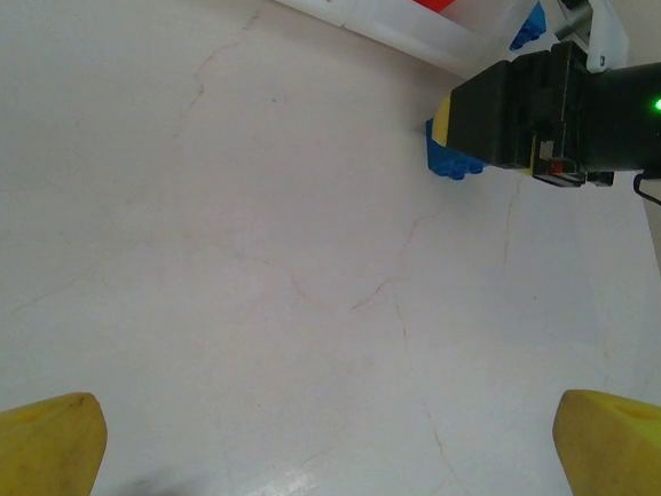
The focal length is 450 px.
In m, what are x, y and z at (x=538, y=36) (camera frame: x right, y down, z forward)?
(0.186, -0.189, 0.403)

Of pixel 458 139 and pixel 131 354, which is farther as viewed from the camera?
pixel 458 139

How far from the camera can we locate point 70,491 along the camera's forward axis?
83 mm

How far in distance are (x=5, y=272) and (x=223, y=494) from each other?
0.449 feet

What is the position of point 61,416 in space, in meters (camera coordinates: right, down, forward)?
(-0.049, 0.031, 0.080)

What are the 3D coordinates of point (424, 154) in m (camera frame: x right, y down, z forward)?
(0.069, -0.069, 0.331)

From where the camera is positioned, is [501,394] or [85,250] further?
[501,394]

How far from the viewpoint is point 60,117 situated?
7.61 inches

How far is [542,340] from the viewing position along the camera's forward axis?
38.3 centimetres

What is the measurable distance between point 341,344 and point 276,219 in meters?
0.08

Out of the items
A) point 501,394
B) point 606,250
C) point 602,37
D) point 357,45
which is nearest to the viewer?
point 602,37

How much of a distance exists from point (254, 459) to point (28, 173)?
166 millimetres

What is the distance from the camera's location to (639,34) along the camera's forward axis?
60.4 centimetres

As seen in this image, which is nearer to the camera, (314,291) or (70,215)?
(70,215)

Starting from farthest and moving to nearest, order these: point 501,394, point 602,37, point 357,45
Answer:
point 501,394 → point 357,45 → point 602,37

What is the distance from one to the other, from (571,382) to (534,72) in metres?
0.28

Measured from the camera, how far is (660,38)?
588mm

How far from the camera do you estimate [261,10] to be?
0.873 ft

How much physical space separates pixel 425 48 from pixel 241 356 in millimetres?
228

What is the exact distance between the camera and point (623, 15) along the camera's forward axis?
616 mm

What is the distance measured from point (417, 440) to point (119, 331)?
0.19 metres

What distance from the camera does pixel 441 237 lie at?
328 millimetres

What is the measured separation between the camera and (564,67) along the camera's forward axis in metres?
0.23
